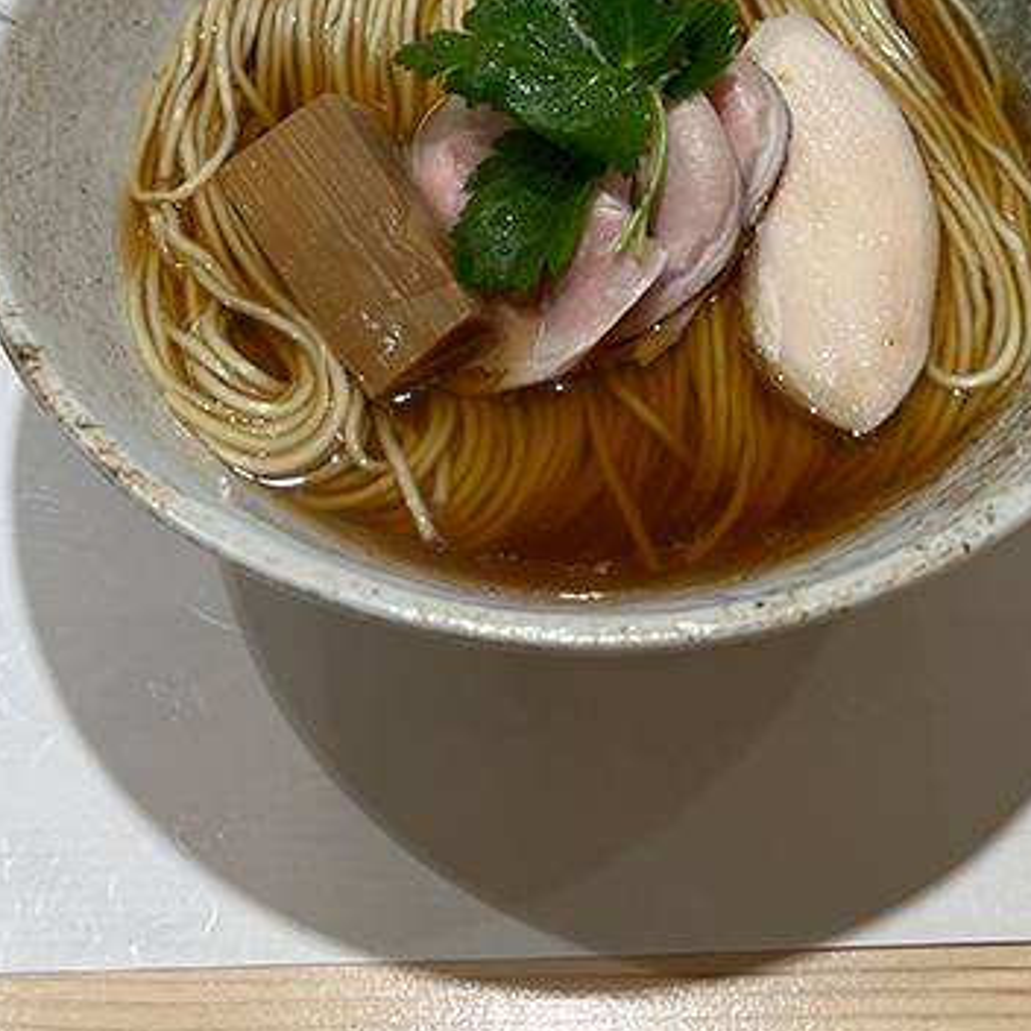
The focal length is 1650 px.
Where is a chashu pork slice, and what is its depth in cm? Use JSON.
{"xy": [842, 238], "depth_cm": 29.3}
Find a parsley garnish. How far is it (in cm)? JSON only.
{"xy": [572, 86], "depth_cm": 27.6}
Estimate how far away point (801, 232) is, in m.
0.29
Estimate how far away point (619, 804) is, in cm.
26.3
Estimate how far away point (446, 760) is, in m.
0.27
